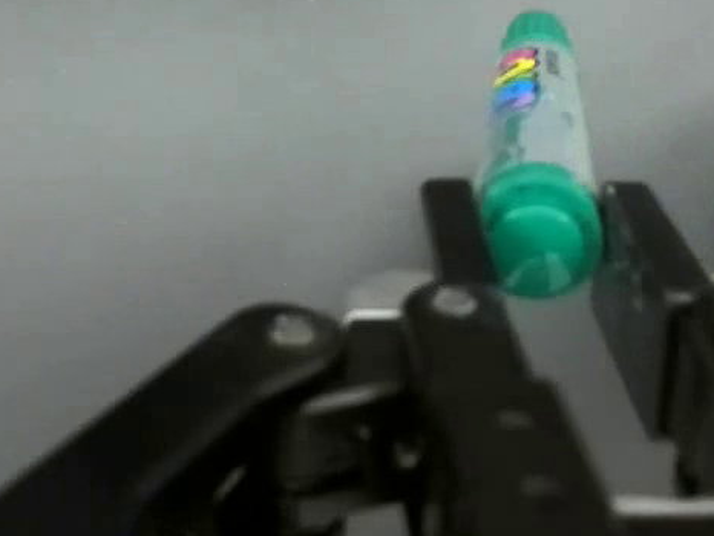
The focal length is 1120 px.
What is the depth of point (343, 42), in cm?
36.4
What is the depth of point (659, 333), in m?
0.14
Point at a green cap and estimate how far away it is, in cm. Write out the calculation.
Location: (537, 205)
Edge pixels: (526, 164), (560, 293)
Span in pixels = sqrt((560 - 526)^2 + (293 - 164)^2) = 133 px
Physical span ≈ 2.0 cm
Distance from the camera = focal length * physical span / span in pixels = 1120 * 2.0 / 133 = 16.8 cm
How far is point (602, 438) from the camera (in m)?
0.34
